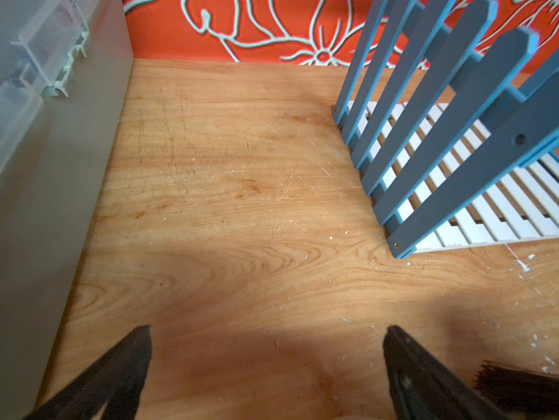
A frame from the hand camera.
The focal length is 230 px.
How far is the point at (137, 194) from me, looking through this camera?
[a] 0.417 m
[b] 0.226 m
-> b
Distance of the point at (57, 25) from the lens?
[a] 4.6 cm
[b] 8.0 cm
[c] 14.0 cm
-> c
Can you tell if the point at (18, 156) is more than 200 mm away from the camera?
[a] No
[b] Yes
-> a
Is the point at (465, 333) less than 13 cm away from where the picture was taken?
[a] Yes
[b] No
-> b
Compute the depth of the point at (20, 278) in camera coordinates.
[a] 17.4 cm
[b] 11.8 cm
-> b
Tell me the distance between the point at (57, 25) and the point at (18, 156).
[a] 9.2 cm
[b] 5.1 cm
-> a
